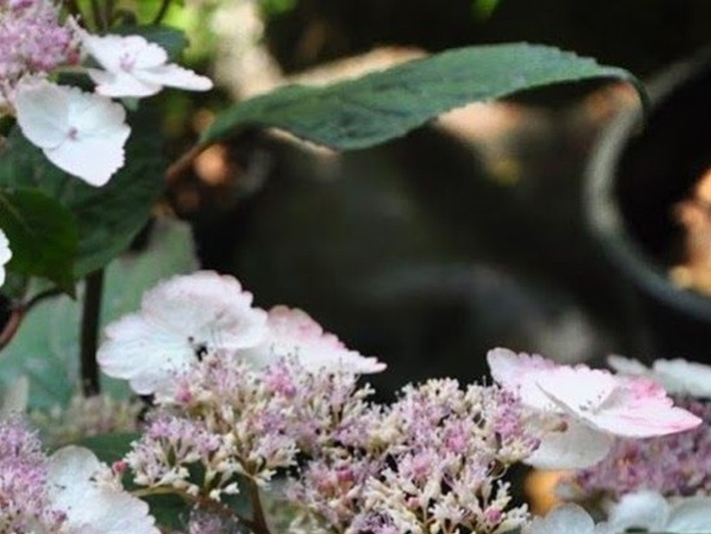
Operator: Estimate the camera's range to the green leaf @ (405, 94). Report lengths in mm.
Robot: 637 millimeters.
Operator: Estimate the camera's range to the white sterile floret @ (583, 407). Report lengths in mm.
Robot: 557 millimeters.
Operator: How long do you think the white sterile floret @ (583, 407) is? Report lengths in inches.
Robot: 1.4 inches.
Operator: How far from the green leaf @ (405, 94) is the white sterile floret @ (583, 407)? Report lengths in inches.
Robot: 4.3 inches.
